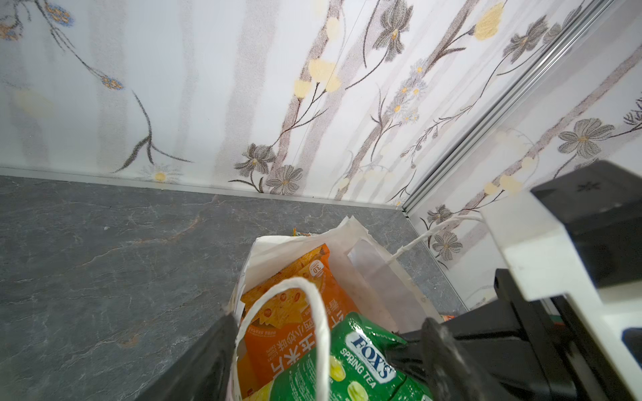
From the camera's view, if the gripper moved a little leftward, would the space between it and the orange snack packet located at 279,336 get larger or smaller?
smaller
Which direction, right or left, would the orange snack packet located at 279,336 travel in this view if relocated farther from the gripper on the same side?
left
